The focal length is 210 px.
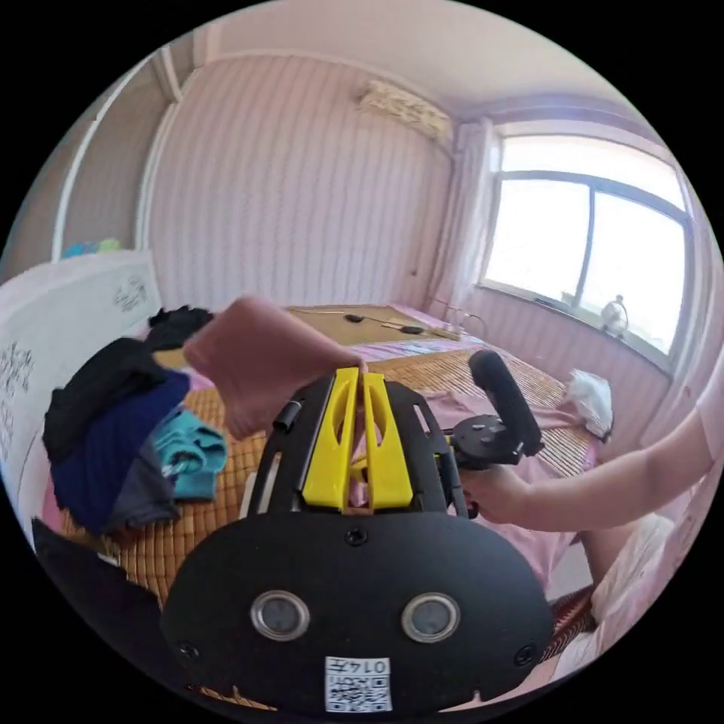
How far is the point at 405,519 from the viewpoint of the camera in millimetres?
51
